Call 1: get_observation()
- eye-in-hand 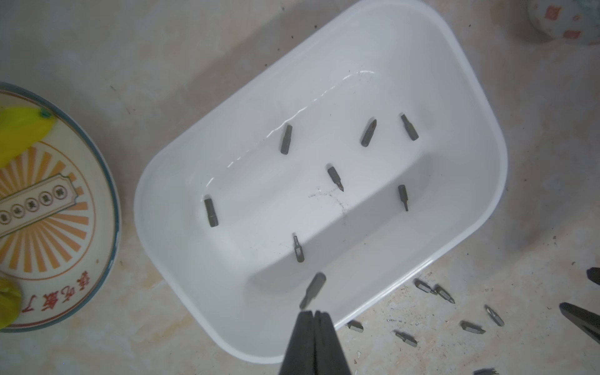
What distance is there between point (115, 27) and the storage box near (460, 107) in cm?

28.6

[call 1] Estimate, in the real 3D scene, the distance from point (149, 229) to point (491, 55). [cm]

32.0

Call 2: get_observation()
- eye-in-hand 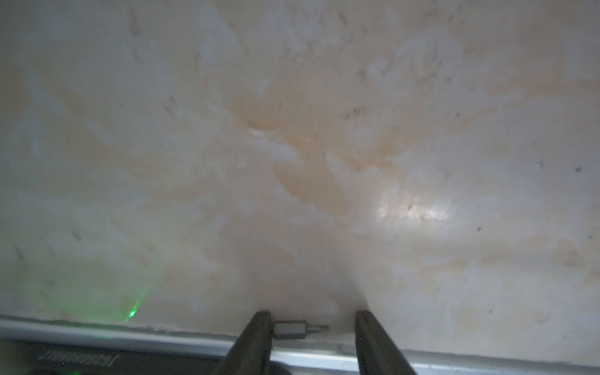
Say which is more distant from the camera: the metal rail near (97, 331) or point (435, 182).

metal rail near (97, 331)

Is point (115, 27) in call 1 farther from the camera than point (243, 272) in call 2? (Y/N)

Y

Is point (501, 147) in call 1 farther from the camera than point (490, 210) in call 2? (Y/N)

Y

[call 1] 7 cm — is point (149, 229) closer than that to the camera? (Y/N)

N

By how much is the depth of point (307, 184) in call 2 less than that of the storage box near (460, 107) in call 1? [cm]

7.7

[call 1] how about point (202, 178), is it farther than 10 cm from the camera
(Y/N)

Y

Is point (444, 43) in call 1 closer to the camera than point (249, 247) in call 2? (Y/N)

N

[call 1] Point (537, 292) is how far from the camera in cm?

22.2

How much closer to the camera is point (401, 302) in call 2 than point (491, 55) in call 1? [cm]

11.3

